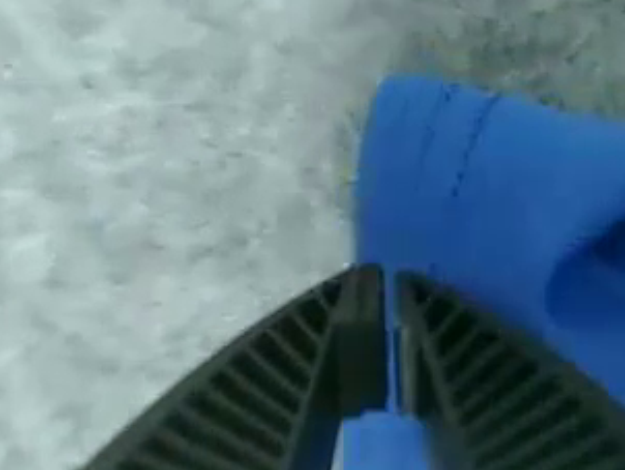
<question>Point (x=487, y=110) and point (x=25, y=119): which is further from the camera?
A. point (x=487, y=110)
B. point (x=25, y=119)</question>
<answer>B. point (x=25, y=119)</answer>
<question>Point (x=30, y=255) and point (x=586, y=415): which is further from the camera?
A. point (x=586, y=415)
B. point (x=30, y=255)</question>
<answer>B. point (x=30, y=255)</answer>
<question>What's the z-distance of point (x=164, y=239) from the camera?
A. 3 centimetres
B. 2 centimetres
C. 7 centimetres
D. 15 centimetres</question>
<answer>D. 15 centimetres</answer>
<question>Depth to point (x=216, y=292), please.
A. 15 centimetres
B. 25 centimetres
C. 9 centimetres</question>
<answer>A. 15 centimetres</answer>
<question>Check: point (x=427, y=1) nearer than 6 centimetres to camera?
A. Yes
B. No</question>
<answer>B. No</answer>
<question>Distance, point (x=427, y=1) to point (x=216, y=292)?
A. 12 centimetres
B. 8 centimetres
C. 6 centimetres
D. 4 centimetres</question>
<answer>C. 6 centimetres</answer>
